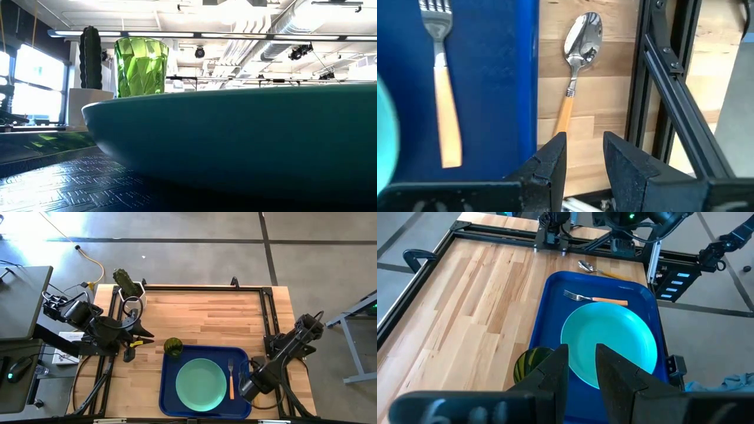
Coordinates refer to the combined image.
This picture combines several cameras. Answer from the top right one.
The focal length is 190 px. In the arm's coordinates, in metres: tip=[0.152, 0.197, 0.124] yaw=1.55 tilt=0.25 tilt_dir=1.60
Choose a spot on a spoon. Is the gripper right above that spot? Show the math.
Spoon: at (577, 58)
Where the gripper would land: (550, 85)
Error right in the image ~ 0.033 m
Error up in the image ~ 0.032 m
Image right, in the arm's axes = (cos(yaw), sin(yaw)) = (cos(1.55), sin(1.55)) = (0.021, 1.000)
Image up, in the arm's axes = (-sin(yaw), cos(yaw)) = (-1.000, 0.021)
Move = error right * image right + error up * image up = 0.033 * (0.021, 1.000) + 0.032 * (-1.000, 0.021) = (-0.031, 0.034) m
New position = tip + move = (0.152, 0.197) + (-0.031, 0.034) = (0.121, 0.231) m
Distance to move = sqrt((-0.031)**2 + 0.034**2) = 0.046 m
Lined up (within 0.02 m)? 0.046 >= 0.02, so no
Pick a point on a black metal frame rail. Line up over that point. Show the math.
Black metal frame rail: at (671, 88)
Where the gripper would land: (550, 85)
Error right in the image ~ 0.120 m
Error up in the image ~ 0.004 m
Image right, in the arm's axes = (cos(yaw), sin(yaw)) = (cos(1.55), sin(1.55)) = (0.021, 1.000)
Image up, in the arm's axes = (-sin(yaw), cos(yaw)) = (-1.000, 0.021)
Move = error right * image right + error up * image up = 0.120 * (0.021, 1.000) + 0.004 * (-1.000, 0.021) = (-0.001, 0.120) m
New position = tip + move = (0.152, 0.197) + (-0.001, 0.120) = (0.151, 0.317) m
Distance to move = sqrt((-0.001)**2 + 0.120**2) = 0.120 m
Lined up already (within 0.02 m)? 0.120 >= 0.02, so no
